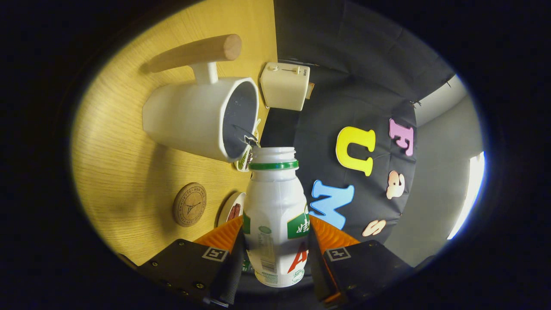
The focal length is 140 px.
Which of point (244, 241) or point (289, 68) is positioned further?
point (289, 68)

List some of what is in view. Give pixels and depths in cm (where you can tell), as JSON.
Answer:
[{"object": "uncapped juice bottle", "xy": [275, 206], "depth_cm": 9.2}, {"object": "cork coaster", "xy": [190, 204]}]

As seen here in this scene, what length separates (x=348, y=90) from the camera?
0.824 m

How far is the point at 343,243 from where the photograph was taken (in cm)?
7.9

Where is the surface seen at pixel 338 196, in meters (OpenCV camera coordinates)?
(0.364, 0.252, 0.774)

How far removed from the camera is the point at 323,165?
783mm

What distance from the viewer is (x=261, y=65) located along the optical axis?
38.3 centimetres

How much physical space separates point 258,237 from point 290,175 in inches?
2.40

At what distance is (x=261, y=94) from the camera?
1.591ft

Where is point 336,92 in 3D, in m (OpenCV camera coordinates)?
(0.402, -0.543, 0.819)

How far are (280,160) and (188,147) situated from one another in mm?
62

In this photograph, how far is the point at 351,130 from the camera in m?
0.807

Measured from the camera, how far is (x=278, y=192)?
0.315 feet

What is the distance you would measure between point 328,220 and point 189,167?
0.838 metres

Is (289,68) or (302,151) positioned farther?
(302,151)

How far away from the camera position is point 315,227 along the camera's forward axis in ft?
0.355

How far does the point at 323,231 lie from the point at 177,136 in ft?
0.439

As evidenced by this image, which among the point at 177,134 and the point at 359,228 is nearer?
the point at 177,134
